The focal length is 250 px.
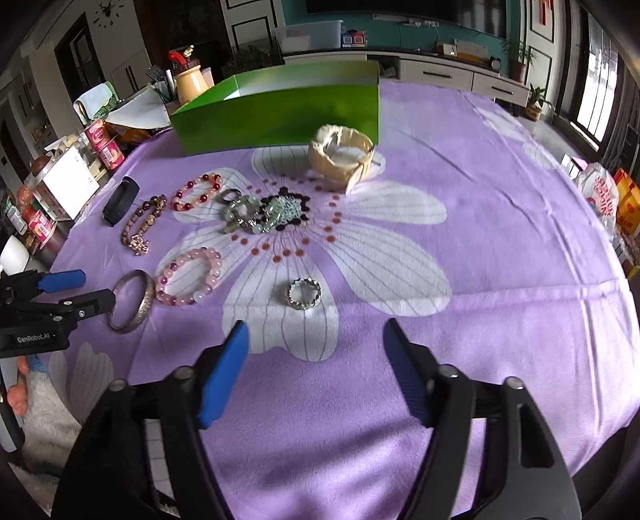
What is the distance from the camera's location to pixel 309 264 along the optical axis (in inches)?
6.66

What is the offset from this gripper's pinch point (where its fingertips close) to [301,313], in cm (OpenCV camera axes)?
(-1.0, -0.4, 1.9)

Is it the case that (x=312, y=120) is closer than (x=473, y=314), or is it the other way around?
(x=473, y=314)

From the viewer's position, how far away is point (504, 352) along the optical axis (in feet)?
0.364

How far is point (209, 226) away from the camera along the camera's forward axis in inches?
8.09

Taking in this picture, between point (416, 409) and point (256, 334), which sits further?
point (256, 334)

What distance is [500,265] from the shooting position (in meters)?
0.146

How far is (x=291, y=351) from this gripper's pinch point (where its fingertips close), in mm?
23

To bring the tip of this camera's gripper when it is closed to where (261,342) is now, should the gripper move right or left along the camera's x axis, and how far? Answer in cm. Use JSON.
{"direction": "left", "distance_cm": 3.4}

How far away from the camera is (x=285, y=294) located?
15.8 centimetres

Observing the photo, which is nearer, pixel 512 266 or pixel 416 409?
pixel 416 409

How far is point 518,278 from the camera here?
0.451ft

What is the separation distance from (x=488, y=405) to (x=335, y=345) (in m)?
0.091

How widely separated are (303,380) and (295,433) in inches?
1.21

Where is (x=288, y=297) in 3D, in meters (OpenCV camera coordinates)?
(-0.018, 0.024, 0.154)

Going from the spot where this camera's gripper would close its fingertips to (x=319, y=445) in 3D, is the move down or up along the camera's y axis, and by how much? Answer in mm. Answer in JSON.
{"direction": "down", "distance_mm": 59}

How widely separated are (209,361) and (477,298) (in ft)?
0.511

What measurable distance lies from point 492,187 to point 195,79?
52.7 cm

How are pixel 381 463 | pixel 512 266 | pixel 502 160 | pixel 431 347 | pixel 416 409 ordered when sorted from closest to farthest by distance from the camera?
pixel 416 409, pixel 381 463, pixel 431 347, pixel 512 266, pixel 502 160

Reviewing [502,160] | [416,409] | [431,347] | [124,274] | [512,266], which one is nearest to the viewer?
[416,409]

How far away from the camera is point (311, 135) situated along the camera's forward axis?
0.844 feet

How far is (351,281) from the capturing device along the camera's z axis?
157mm

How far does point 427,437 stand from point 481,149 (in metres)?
0.320

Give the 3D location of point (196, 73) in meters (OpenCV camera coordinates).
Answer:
(-0.238, -0.368, 0.338)

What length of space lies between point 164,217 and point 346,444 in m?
0.263

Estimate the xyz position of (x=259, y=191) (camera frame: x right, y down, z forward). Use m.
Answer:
(-0.055, -0.065, 0.226)

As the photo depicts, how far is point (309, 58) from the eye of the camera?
1.326 meters
